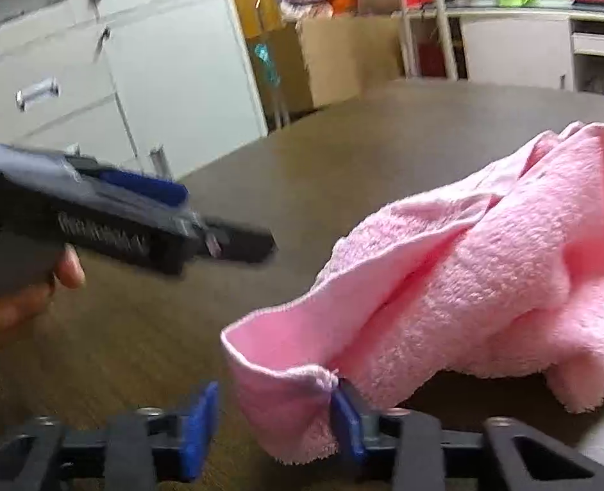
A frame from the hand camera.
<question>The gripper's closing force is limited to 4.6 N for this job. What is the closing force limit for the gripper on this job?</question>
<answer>The gripper's closing force is limited to 4.6 N.</answer>
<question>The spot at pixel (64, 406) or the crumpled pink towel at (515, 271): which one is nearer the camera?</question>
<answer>The crumpled pink towel at (515, 271).</answer>
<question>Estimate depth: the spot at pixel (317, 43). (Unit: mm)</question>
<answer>~1587 millimeters.</answer>
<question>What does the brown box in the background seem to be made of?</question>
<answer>Cardboard</answer>
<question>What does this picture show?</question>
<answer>A pink towel lies bunched up on a dark tabletop, with gripper fingers at the bottom, a hand and a black device on the left, and white cabinets behind.</answer>
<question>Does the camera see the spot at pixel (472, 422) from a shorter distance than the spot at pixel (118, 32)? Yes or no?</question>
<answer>Yes.</answer>
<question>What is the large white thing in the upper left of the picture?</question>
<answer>A cabinet with drawers</answer>
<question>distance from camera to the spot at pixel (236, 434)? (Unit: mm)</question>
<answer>~214 millimeters.</answer>
